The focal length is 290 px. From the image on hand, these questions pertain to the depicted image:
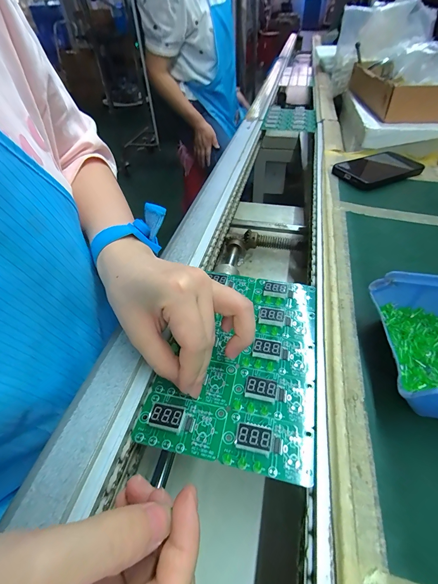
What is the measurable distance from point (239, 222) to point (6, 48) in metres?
0.387

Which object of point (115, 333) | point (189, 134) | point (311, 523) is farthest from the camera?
point (189, 134)

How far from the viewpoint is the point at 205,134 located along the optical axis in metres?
1.168

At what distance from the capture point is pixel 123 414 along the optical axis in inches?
8.37

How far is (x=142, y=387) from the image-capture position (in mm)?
228

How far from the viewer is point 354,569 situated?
14.6cm

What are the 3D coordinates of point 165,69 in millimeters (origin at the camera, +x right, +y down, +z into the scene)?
(-198, -821, 1072)

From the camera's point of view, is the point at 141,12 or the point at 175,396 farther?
the point at 141,12

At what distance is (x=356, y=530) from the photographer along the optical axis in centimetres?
15.7

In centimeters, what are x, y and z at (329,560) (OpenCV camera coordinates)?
(5.9, 14.4, 15.6)

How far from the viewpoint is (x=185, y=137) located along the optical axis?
127.8 centimetres

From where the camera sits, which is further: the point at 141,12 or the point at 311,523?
the point at 141,12

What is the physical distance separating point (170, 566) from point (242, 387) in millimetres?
122

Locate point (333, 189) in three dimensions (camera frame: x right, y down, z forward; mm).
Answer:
(170, -153, 431)

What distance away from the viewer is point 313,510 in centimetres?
17.6

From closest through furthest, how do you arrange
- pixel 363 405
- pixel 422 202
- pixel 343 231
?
pixel 363 405 < pixel 343 231 < pixel 422 202

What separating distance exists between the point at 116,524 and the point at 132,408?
98 millimetres

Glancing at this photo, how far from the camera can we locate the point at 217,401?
224 millimetres

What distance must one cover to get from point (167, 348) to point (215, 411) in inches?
2.35

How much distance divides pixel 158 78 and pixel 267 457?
132.8cm

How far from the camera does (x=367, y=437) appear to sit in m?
0.190

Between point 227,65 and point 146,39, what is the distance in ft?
1.138

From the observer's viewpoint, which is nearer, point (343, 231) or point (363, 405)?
point (363, 405)
